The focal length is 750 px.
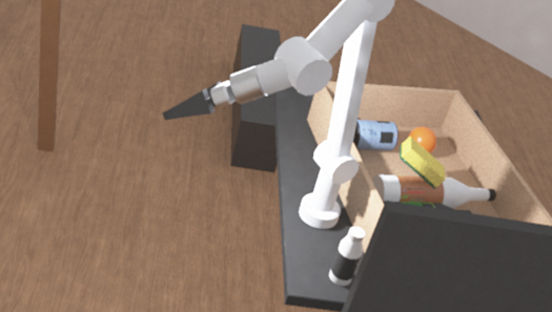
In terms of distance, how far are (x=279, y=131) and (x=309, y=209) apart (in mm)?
340

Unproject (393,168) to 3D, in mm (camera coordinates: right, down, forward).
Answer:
(293, 32, 1870)

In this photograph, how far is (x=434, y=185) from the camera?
1706mm

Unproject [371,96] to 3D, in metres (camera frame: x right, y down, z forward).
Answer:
(0.249, -0.156, 1.957)

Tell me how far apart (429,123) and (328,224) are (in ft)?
1.919

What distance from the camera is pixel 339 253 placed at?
4.818ft

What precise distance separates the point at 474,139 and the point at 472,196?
0.680 feet

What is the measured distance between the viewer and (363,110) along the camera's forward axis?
198.1 centimetres

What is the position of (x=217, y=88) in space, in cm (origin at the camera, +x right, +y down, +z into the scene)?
(-9.4, -10.8, 119.9)

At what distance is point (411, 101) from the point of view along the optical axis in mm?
1997

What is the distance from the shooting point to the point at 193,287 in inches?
105.15

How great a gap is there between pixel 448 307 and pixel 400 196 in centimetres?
71.8

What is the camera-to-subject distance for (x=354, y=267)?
1476mm

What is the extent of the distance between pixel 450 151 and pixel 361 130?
290 mm

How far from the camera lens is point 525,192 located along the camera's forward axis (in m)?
1.708

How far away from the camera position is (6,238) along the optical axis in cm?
266.2

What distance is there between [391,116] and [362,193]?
455 millimetres

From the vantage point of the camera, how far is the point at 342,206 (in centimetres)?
170.7
